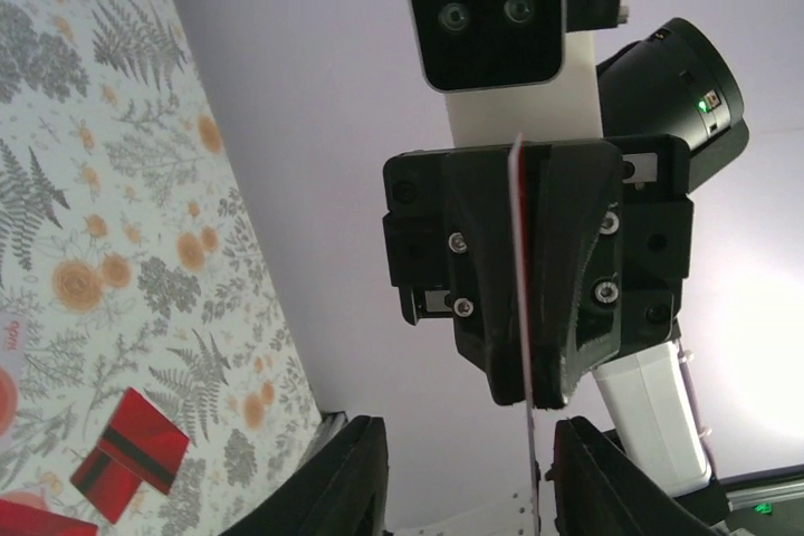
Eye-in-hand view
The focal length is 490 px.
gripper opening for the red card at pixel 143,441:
48 millimetres
